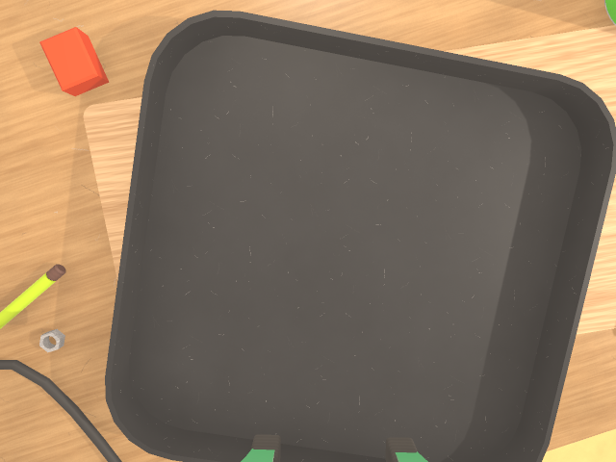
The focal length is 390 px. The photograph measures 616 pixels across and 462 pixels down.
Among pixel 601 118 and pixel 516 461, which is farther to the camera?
pixel 516 461

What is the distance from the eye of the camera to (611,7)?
0.833 feet

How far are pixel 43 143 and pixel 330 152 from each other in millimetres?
192

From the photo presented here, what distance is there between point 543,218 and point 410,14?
0.17m

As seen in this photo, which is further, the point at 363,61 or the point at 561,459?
the point at 561,459

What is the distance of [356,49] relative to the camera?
244 millimetres

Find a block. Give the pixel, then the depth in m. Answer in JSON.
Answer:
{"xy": [74, 62], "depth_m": 0.240}

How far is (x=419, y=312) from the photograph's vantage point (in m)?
0.28

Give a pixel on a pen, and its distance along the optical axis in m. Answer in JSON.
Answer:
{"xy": [31, 294], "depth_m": 0.262}

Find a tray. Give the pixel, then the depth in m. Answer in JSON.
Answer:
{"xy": [351, 246], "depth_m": 0.270}

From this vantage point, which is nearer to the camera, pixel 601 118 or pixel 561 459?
pixel 601 118

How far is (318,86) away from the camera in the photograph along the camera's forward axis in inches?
10.18

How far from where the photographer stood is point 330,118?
0.26 metres

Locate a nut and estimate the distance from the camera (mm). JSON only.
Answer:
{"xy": [48, 345], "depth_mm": 271}

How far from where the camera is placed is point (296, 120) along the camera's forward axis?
260mm

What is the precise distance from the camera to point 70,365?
0.905 feet

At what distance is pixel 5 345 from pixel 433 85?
0.34 metres

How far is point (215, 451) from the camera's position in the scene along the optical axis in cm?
26.2

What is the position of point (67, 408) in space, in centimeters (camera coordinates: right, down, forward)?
(-16.7, 12.4, 27.2)

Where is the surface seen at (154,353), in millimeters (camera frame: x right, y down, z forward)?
(-107, 86, 273)

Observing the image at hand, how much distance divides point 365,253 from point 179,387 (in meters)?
0.16
